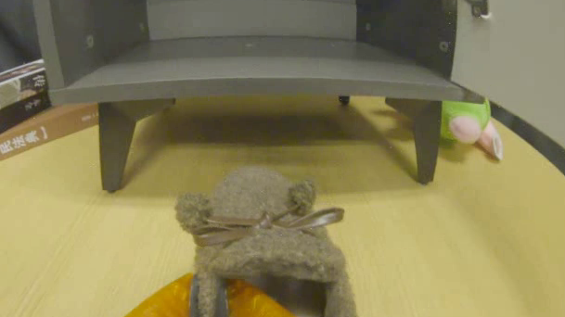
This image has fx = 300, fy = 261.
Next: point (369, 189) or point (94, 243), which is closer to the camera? point (94, 243)
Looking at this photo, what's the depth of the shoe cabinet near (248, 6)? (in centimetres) 41.1
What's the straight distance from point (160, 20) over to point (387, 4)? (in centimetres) 32.9
